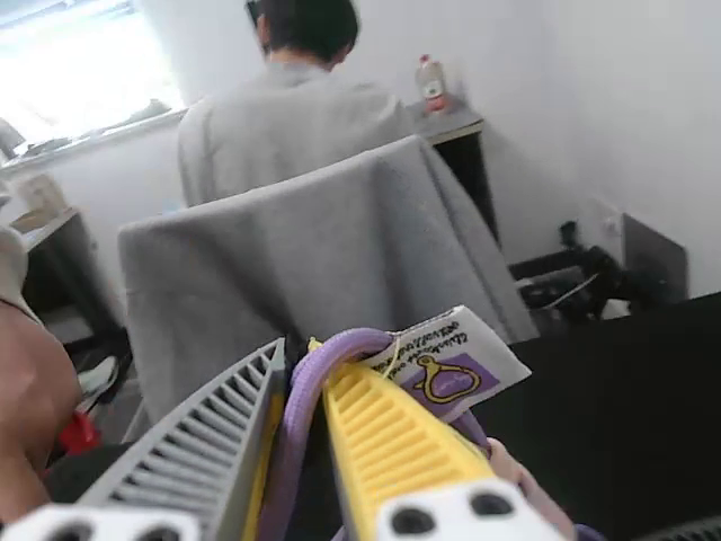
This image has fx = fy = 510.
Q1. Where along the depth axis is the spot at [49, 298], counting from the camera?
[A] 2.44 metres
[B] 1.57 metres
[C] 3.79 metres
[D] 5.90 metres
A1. A

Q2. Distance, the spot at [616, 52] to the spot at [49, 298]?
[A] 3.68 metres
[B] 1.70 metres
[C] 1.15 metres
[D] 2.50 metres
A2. D

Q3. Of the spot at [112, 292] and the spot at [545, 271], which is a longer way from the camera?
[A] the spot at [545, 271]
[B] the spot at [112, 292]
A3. B

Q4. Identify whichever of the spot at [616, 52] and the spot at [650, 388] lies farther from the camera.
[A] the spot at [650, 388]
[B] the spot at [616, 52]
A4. B

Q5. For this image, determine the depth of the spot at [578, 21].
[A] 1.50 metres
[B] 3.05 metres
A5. A

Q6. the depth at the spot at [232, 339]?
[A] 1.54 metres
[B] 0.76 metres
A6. B

